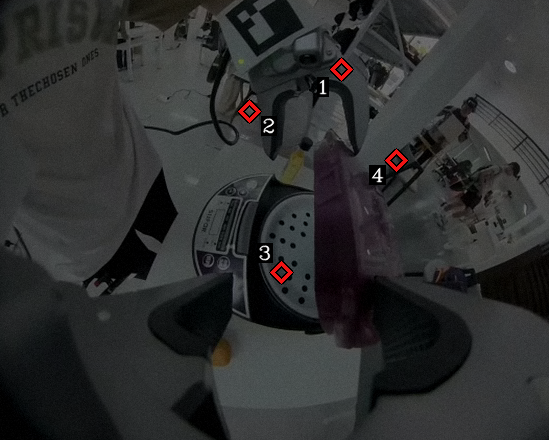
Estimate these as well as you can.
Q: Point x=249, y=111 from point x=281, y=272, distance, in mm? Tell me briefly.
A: Around 2345 mm.
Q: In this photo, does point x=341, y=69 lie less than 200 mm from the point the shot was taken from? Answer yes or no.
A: Yes.
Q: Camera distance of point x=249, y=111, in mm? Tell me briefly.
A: About 1929 mm from the camera.
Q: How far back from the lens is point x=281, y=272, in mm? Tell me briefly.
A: Point x=281, y=272 sits about 272 mm away.
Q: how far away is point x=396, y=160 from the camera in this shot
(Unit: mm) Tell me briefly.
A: Maybe 1001 mm.
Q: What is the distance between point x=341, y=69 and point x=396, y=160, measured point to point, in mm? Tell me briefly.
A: Looks like 1334 mm.
